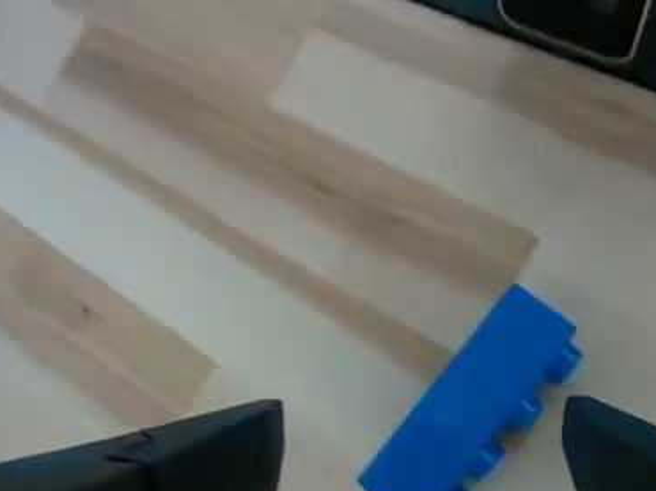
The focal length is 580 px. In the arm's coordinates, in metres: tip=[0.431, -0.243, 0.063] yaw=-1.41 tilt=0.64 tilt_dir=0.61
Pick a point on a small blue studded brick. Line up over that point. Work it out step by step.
Small blue studded brick: at (476, 413)
Going straight down, the gripper lands at: (457, 431)
Offset right in the picture ≈ 0.005 m
Offset up in the picture ≈ 0.004 m
Picture right, in the arm's axes = (cos(yaw), sin(yaw)) = (cos(-1.41), sin(-1.41)) = (0.160, -0.987)
Picture up, in the arm's axes = (-sin(yaw), cos(yaw)) = (0.987, 0.160)
Move = offset right × picture right + offset up × picture up = 0.005 × (0.160, -0.987) + 0.004 × (0.987, 0.160) = (0.005, -0.004) m
Goal = tip + move = (0.431, -0.243) + (0.005, -0.004) = (0.436, -0.247) m
Distance to move = √(0.005² + (-0.004)²) = 0.006 m
Lined up before the move (within 0.02 m)? 0.006 < 0.02, so yes
